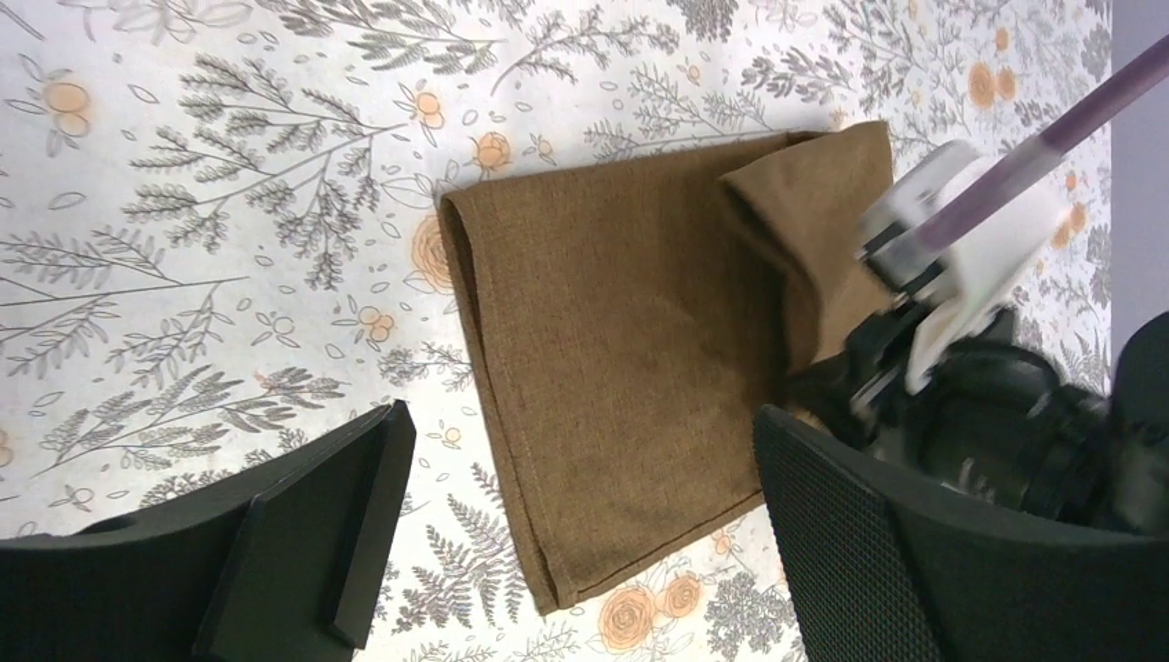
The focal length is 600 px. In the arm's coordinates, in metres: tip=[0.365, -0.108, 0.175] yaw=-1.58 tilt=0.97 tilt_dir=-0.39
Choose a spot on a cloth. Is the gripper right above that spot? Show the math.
Cloth: at (643, 320)
Where the gripper would land: (423, 375)
Error right in the image ≈ 0.127 m
Error up in the image ≈ 0.029 m
Image right, in the arm's axes = (cos(yaw), sin(yaw)) = (cos(-1.58), sin(-1.58)) = (-0.009, -1.000)
Image up, in the arm's axes = (-sin(yaw), cos(yaw)) = (1.000, -0.009)
Move = error right × image right + error up × image up = 0.127 × (-0.009, -1.000) + 0.029 × (1.000, -0.009) = (0.028, -0.127) m
New position = tip + move = (0.365, -0.108) + (0.028, -0.127) = (0.393, -0.235) m
Distance to move = √(0.028² + (-0.127)²) = 0.130 m
Lined up (within 0.02 m)? 0.130 ≥ 0.02, so no
